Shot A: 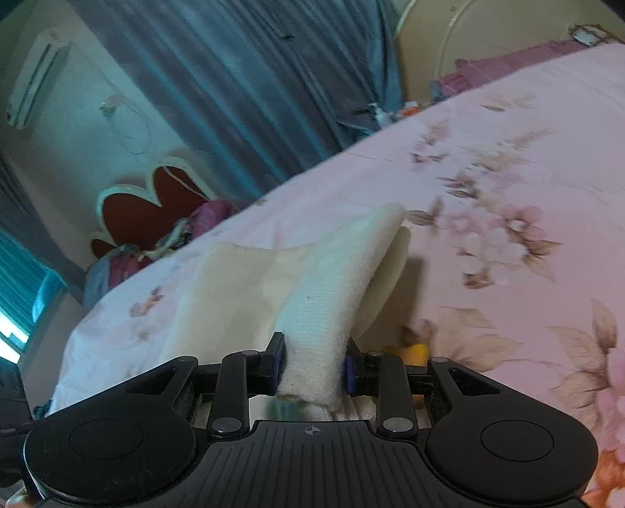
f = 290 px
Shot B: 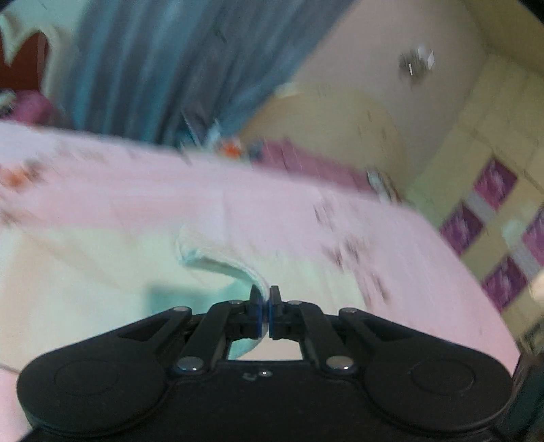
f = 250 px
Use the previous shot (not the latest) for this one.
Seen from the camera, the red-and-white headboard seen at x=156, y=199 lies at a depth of 170.5 cm.
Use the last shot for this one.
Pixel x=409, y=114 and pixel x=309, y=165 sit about 121.4 cm from each other.
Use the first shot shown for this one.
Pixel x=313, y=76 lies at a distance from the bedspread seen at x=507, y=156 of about 123.6 cm.
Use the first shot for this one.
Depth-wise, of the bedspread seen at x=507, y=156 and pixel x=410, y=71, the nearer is the bedspread seen at x=507, y=156.
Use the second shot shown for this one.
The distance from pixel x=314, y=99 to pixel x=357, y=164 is 74.8 cm.
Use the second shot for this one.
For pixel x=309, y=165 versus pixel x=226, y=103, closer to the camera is pixel x=226, y=103.
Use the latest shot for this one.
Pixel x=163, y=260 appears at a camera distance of 23.1 cm.
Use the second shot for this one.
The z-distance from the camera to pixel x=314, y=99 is 150.5 cm.
